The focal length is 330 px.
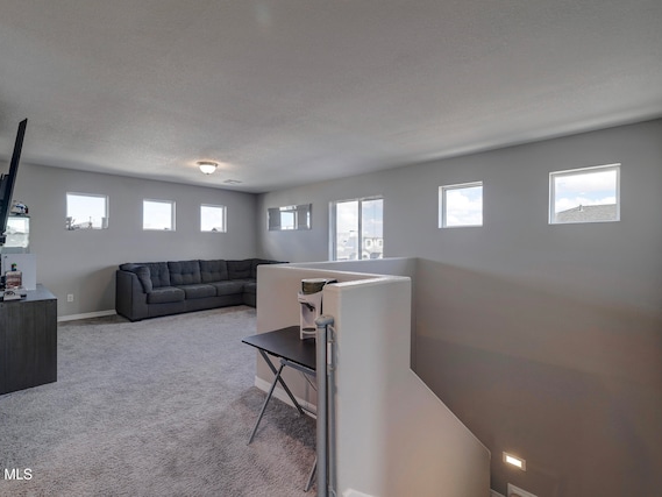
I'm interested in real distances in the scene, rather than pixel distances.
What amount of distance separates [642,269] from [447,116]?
244 centimetres

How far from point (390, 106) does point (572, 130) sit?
2.14 m

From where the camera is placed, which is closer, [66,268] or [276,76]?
[276,76]

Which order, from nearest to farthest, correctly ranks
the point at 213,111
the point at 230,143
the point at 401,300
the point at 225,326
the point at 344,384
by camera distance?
the point at 344,384 < the point at 401,300 < the point at 213,111 < the point at 230,143 < the point at 225,326

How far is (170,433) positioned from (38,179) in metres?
5.12

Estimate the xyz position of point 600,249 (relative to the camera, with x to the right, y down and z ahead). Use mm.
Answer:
(2835, 11, 3540)

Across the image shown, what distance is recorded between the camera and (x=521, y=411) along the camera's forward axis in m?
4.03

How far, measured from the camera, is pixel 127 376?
3.24 metres

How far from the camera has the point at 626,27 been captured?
1859mm

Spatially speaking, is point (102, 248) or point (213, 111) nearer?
point (213, 111)

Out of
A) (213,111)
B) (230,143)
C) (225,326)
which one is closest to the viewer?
(213,111)

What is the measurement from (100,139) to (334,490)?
429 cm

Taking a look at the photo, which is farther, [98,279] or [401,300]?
[98,279]

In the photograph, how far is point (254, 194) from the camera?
8.20 meters

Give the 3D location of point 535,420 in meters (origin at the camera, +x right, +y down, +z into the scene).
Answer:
(2.39, 2.02, 3.92)

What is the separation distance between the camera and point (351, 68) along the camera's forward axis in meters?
2.27

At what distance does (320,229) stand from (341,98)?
13.4 ft

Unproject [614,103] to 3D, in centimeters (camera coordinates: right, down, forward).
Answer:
(242, -124, 287)

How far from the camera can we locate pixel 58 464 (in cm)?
194

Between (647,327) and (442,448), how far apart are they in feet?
8.21

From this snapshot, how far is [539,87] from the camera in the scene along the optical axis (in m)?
2.58

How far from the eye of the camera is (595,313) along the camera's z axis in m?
3.57

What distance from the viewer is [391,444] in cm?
197
